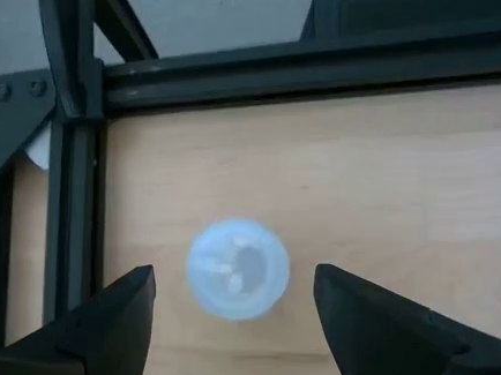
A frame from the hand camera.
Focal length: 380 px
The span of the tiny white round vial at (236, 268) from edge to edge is 3.4 cm.
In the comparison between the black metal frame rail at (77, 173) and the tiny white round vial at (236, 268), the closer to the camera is the tiny white round vial.
